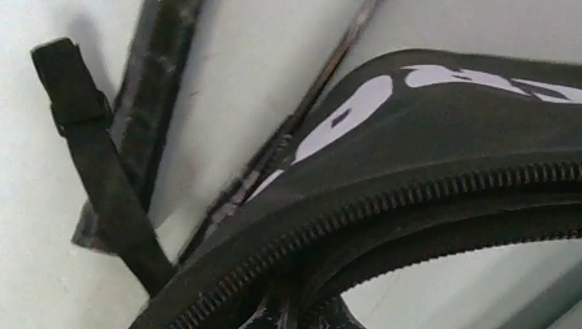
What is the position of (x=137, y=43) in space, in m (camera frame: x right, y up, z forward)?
(-0.064, 0.050, 0.240)

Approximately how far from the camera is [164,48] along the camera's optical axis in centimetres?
24.0

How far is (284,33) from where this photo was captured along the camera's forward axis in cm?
27.6

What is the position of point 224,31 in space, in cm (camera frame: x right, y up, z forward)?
(-3.0, 6.1, 26.7)

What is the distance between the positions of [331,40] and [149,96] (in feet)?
0.317

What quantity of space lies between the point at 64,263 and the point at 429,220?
0.200 meters

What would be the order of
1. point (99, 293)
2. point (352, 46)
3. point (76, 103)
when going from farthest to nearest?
point (352, 46) → point (99, 293) → point (76, 103)

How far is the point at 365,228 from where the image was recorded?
11.0cm

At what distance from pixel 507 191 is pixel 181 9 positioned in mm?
176

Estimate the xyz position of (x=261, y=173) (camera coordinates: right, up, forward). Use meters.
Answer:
(-0.014, -0.005, 0.276)

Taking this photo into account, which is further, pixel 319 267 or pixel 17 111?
pixel 17 111

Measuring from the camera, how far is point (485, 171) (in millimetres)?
99

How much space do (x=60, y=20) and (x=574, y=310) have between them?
34.4 centimetres

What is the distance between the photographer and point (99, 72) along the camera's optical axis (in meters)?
0.251

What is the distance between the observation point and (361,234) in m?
0.111

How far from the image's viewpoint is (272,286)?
12.0cm

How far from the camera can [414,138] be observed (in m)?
0.126

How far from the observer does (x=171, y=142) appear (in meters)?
0.264

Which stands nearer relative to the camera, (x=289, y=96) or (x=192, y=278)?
(x=192, y=278)

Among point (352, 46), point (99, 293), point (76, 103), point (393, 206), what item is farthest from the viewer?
point (352, 46)

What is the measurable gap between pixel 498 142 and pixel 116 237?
0.551 ft

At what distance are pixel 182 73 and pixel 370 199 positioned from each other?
16.5cm
